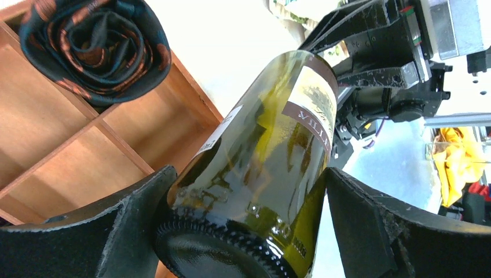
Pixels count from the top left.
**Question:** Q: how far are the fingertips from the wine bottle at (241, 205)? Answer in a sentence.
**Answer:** The gap between the jaw tips and the wine bottle at (241, 205) is about 0.061 m.

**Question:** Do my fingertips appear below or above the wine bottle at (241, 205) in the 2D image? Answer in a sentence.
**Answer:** In the 2D image, the fingertips are above the wine bottle at (241, 205).

